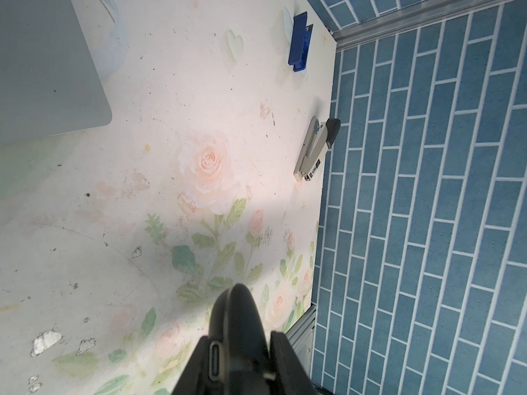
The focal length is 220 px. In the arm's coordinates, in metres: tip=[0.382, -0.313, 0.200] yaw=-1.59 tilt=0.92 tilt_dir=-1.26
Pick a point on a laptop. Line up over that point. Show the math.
Laptop: at (19, 68)
Going straight down, the gripper lands at: (91, 243)
Error right in the image: about -0.027 m
Error up in the image: about 0.129 m
Image right, in the arm's axes = (cos(yaw), sin(yaw)) = (cos(-1.59), sin(-1.59)) = (-0.019, -1.000)
Image up, in the arm's axes = (-sin(yaw), cos(yaw)) = (1.000, -0.019)
Move = error right * image right + error up * image up = -0.027 * (-0.019, -1.000) + 0.129 * (1.000, -0.019) = (0.130, 0.025) m
New position = tip + move = (0.382, -0.313) + (0.130, 0.025) = (0.512, -0.288) m
Distance to move = sqrt(0.130^2 + 0.025^2) = 0.132 m
Lined up before the move (within 0.02 m)? 0.132 >= 0.02, so no
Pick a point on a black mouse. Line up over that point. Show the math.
Black mouse: at (234, 308)
Going straight down, the gripper lands at: (91, 243)
Error right in the image: about -0.005 m (measured in the arm's xy plane; from this camera angle, the point appears right of the landing spot)
Error up in the image: about 0.017 m (measured in the arm's xy plane; from this camera angle, the point appears below the landing spot)
Image right, in the arm's axes = (cos(yaw), sin(yaw)) = (cos(-1.59), sin(-1.59)) = (-0.019, -1.000)
Image up, in the arm's axes = (-sin(yaw), cos(yaw)) = (1.000, -0.019)
Move = error right * image right + error up * image up = -0.005 * (-0.019, -1.000) + 0.017 * (1.000, -0.019) = (0.017, 0.005) m
New position = tip + move = (0.382, -0.313) + (0.017, 0.005) = (0.399, -0.308) m
Distance to move = sqrt(0.017^2 + 0.005^2) = 0.018 m
Lined up before the move (within 0.02 m)? 0.018 < 0.02, so yes
